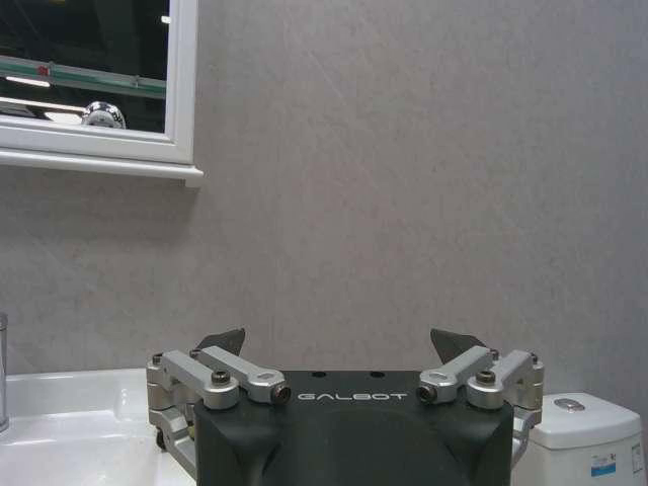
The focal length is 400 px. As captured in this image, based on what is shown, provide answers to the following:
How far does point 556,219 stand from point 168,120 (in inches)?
40.27

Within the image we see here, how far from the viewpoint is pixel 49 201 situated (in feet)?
2.32

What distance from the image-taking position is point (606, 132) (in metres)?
1.16

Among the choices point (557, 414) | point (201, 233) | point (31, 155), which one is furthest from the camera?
point (557, 414)

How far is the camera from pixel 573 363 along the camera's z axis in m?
1.12

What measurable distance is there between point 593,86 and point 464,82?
46.0 centimetres

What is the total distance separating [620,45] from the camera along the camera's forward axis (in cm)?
117.2

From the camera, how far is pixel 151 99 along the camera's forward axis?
695 mm

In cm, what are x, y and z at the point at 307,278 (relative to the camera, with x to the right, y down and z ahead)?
(-2.5, 7.3, 86.2)

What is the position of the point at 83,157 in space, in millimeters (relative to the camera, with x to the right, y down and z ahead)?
(-385, -144, 641)

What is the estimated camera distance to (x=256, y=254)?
0.83 m

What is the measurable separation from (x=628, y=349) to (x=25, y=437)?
4.959 feet

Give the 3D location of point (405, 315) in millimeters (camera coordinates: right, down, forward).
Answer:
(206, 167, 941)

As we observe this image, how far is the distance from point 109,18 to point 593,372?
1468 mm

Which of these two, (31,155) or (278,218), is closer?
(31,155)

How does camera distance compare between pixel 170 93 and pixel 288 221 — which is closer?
pixel 170 93

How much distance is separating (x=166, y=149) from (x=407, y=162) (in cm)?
54.7

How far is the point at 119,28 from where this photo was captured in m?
0.68

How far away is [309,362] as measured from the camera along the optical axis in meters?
0.86

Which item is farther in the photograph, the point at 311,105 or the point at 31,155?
the point at 311,105

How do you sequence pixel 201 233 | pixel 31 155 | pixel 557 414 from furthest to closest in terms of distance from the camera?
1. pixel 557 414
2. pixel 201 233
3. pixel 31 155

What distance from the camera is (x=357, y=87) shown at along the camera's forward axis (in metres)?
0.90

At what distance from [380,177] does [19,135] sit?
2.237ft
